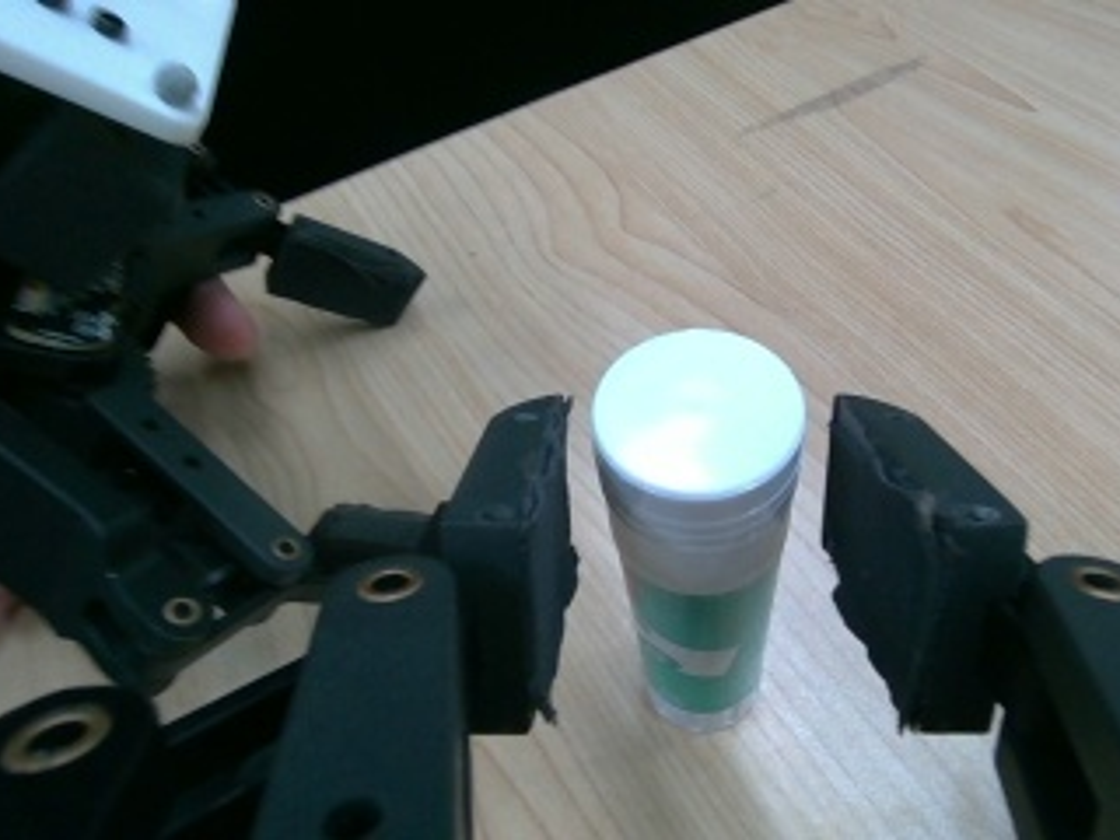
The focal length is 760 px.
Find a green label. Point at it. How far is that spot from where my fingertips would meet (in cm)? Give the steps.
Where the fingertips would meet: pixel (699, 463), depth: about 11.2 cm
Green label: pixel (701, 635), depth: about 11.5 cm
Ahead = object depth - fingertip depth = 11.5 - 11.2 = 0.3 cm
Right of the fingertips: about 0.1 cm
Down from the fingertips: about 2.6 cm
Straight-line distance = sqrt(ahead^2 + right^2 + down^2) = sqrt(0.3^2 + 0.1^2 + 2.6^2) = 2.6 cm
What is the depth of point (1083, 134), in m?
0.272
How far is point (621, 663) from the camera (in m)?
0.170
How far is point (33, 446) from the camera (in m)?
0.120
